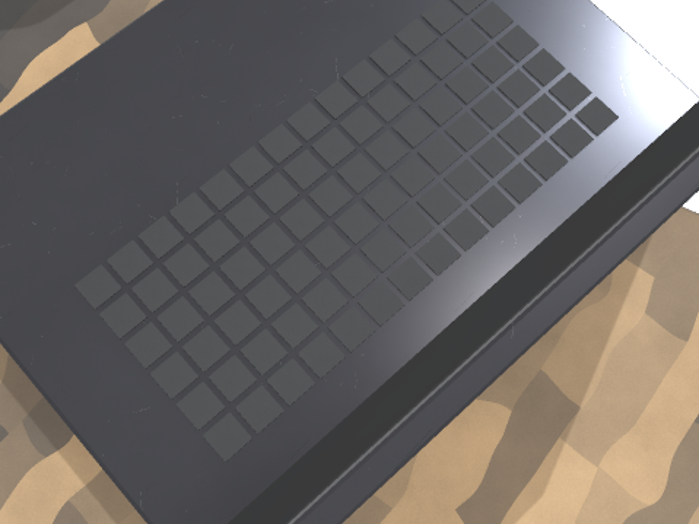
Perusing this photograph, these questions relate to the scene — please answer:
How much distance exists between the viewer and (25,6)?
0.539 metres

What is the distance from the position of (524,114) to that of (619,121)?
0.049 metres

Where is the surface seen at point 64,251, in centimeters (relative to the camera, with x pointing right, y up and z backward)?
(-13.6, 0.5, -48.0)

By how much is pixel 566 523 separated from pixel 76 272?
0.842 ft

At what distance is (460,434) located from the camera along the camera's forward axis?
473mm

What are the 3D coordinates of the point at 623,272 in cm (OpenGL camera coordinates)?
(13.7, -0.5, -50.4)

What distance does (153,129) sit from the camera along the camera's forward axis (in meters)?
0.504

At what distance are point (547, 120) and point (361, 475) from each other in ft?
1.028

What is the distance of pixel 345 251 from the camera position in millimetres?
486

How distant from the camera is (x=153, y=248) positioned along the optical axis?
0.482m

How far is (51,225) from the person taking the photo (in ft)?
1.589

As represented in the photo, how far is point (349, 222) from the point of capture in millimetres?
491

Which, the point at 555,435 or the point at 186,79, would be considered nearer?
the point at 555,435

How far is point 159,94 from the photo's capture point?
0.511 m

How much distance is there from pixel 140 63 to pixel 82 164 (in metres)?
0.063
